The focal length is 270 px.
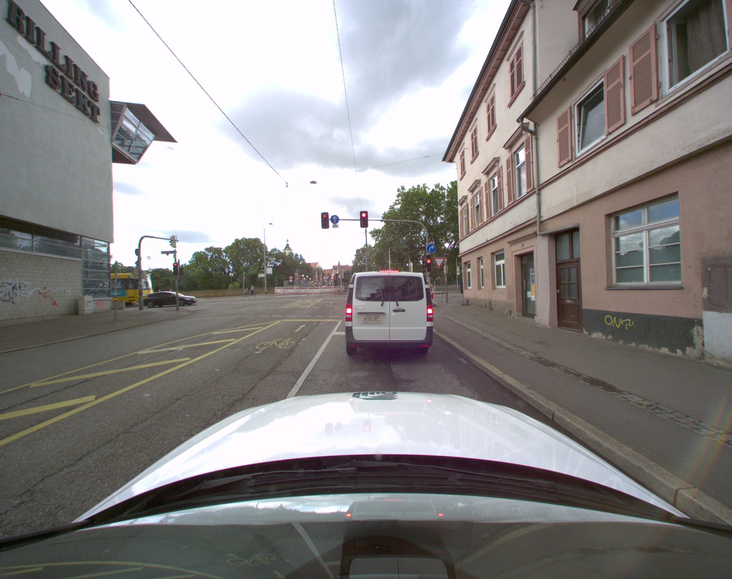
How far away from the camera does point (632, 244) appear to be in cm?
632

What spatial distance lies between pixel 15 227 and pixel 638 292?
24206 millimetres

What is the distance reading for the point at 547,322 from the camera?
9.04 meters

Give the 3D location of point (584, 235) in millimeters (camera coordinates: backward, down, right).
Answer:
(-7484, -1409, 5833)

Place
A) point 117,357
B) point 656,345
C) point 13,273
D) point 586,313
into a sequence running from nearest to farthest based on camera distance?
point 656,345, point 117,357, point 586,313, point 13,273

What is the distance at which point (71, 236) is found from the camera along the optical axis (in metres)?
16.2

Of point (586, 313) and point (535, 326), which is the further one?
point (535, 326)

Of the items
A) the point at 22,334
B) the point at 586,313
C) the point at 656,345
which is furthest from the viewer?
the point at 22,334

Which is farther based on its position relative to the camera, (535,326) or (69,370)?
(535,326)

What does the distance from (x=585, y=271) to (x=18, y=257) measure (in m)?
23.6

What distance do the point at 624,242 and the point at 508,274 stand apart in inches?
216

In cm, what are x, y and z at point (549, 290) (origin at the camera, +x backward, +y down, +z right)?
(-905, 8, 588)

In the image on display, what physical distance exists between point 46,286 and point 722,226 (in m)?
25.2

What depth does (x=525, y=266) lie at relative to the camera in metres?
11.0

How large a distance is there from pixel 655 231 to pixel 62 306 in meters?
25.5

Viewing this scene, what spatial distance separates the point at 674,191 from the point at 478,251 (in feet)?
34.4

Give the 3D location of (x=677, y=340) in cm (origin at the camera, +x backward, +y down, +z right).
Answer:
(-527, 100, 591)

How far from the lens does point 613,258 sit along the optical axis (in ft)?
22.5

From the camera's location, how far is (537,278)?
9.68 metres

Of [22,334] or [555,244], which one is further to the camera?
[22,334]

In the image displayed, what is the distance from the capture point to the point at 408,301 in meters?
5.56

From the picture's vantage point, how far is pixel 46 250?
1452 centimetres

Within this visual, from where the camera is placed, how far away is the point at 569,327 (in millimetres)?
8569
